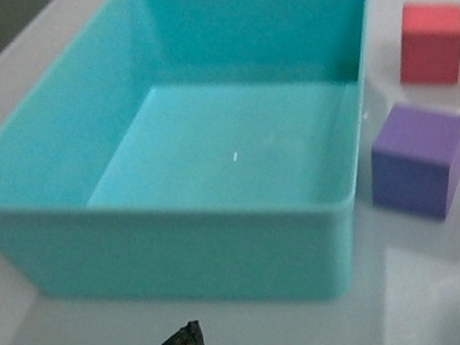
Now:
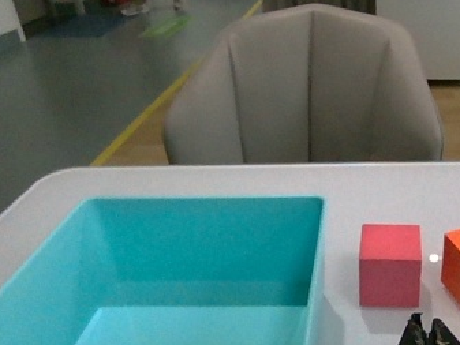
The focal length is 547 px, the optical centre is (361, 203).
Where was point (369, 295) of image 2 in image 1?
[410, 71]
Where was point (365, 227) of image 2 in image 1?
[405, 7]
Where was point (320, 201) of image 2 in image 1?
out of view
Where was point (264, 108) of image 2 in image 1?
out of view
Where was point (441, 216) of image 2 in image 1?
out of view
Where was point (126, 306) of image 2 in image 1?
[177, 86]
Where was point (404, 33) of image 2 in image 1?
out of view
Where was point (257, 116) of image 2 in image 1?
out of view
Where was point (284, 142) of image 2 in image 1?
out of view
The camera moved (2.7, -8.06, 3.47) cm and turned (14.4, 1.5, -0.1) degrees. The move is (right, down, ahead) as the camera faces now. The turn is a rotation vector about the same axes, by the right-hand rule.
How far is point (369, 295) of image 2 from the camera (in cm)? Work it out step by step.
In image 1: (410, 71)
Lens distortion: small
With the camera's turn undone = (410, 71) rotated by (-14.4, -1.5, 0.1) degrees = (394, 211)
Shift in y = 211 − 295 = -84 px
Pixels from centre = 211 − 203 = 8 px
Depth = (focal length × move down − pixels from centre × move ahead) ÷ shift = (547 × (-8.06) − 8 × 3.47) ÷ (-84) = (-4408.82 − 27.76) ÷ (-84) = -4436.58 ÷ (-84) = 52.8 cm
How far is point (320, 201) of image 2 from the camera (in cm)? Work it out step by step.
In image 1: out of view, so can't triangulate
Estimated depth ≈ 51.4 cm
